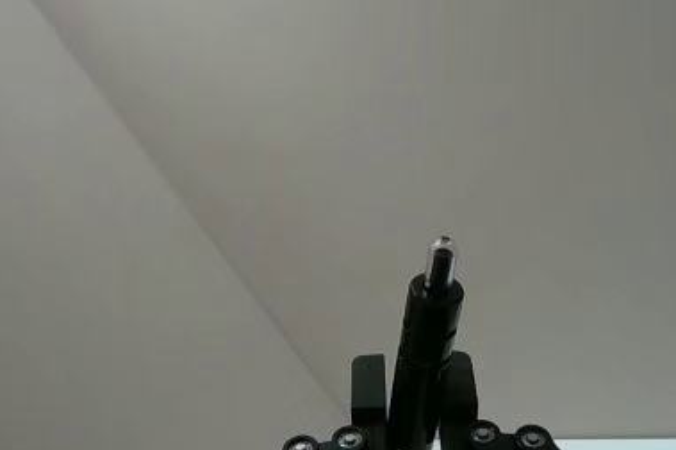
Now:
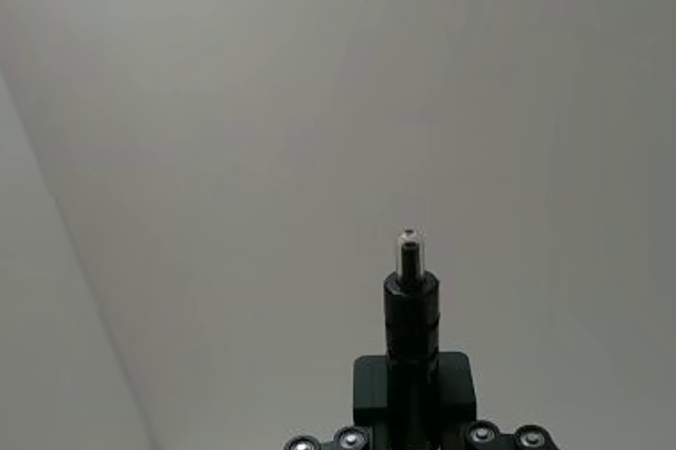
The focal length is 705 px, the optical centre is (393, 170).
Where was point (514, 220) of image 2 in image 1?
[641, 108]
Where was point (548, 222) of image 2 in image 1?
out of view
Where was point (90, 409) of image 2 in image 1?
[290, 411]
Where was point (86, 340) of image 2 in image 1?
[269, 348]
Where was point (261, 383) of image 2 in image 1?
hidden
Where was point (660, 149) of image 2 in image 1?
out of view
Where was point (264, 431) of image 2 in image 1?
hidden
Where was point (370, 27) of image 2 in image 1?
out of view
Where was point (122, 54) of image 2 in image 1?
[222, 73]
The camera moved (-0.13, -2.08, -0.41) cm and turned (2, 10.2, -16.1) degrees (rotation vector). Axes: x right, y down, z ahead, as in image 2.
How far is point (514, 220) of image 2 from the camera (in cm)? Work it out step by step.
In image 1: (641, 108)
Lens distortion: small
Without the rotation = (641, 108) rotated by (-2, -10.2, 16.1) degrees = (512, 186)
Shift in y = 186 − 220 = -34 px
Pixels from centre = 186 − 170 = 16 px
Depth = (focal length × move down − pixels from centre × move ahead) / shift = (705 × (-2.08) − 16 × (-0.41)) / (-34) = (-1466.4 − (-6.56)) / (-34) = -1459.84 / (-34) = 42.9 cm
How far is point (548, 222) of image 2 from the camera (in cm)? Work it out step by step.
In image 1: out of view, so can't triangulate
Estimated depth ≈ 40.8 cm
